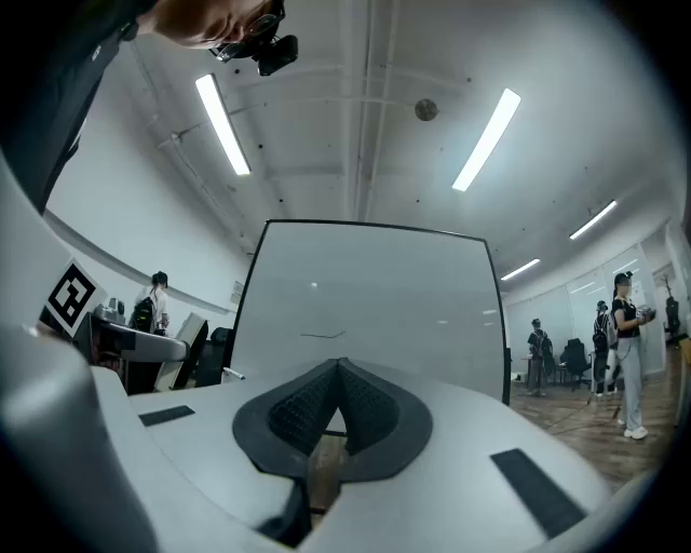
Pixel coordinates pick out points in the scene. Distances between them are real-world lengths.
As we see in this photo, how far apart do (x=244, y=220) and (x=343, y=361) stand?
4.167 m

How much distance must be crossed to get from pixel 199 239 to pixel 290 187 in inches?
79.24

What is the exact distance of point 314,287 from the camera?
671 mm

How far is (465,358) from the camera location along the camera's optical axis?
1.768 feet

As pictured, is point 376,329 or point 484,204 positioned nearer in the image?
point 376,329

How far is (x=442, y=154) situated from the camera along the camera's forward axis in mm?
2000

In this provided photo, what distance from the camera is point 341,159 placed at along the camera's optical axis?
2.134 m

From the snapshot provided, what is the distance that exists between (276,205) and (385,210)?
7.353 ft

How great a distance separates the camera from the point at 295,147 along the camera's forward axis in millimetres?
1927

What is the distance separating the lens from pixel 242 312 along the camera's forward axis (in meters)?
0.628

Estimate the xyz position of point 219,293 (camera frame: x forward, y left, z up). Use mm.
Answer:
(3269, 2955, -423)

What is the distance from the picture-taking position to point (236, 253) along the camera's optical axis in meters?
3.773

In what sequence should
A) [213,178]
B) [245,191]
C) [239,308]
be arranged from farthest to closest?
[245,191] → [213,178] → [239,308]

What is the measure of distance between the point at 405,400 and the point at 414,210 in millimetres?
3692

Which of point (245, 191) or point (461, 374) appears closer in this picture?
point (461, 374)

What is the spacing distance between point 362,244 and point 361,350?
1.512 feet

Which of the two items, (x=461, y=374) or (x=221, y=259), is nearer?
(x=461, y=374)

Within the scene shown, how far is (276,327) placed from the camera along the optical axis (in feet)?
1.984

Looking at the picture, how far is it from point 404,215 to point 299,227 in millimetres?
3135

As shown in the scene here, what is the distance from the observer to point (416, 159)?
2159mm

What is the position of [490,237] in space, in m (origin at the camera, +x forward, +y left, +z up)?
(3.372, -3.799, 1.000)

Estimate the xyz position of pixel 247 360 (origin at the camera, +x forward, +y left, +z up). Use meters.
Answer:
(0.550, 0.389, -0.339)

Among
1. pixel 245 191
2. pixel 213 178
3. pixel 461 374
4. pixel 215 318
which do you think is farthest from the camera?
pixel 215 318
